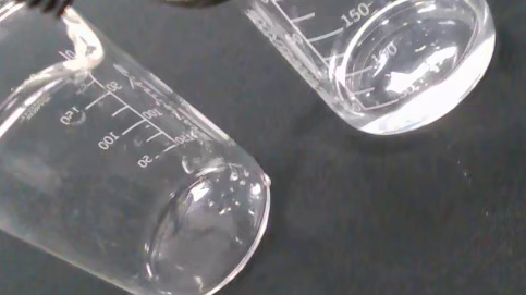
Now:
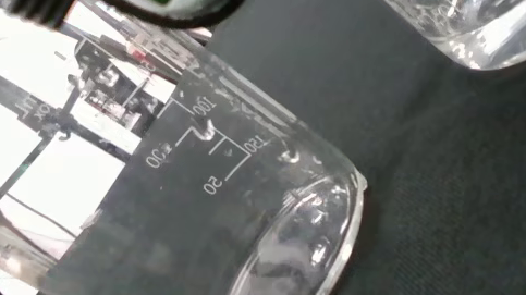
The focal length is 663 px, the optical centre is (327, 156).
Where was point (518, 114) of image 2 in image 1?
[380, 173]
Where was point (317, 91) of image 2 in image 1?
[207, 66]
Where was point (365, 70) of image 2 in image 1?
[256, 69]
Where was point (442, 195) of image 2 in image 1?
[330, 212]
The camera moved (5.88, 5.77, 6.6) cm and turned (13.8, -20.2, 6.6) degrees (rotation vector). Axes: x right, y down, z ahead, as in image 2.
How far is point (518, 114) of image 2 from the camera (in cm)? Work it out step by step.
Match in image 1: (380, 173)
Lens distortion: small
With the camera's turn undone = (380, 173) rotated by (-13.8, 20.2, -6.6) degrees = (653, 326)
Disparity in y = 326 - 114 = 212 px
Pixels from centre = 326 - 156 = 170 px
Depth = (focal length × move down - pixels from centre × move ahead) / disparity = (663 × 5.77 - 170 × 6.6) / 212 = (3825.51 - 1122) / 212 = 2703.51 / 212 = 12.8 cm
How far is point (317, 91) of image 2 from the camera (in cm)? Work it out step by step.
Match in image 1: (207, 66)
Lens distortion: small
With the camera's turn undone = (207, 66) rotated by (-13.8, 20.2, -6.6) degrees = (444, 229)
Disparity in y = 229 - 91 = 138 px
Pixels from centre = 229 - 156 = 73 px
Depth = (focal length × move down - pixels from centre × move ahead) / disparity = (663 × 5.77 - 73 × 6.6) / 138 = (3825.51 - 481.8) / 138 = 3343.71 / 138 = 24.2 cm
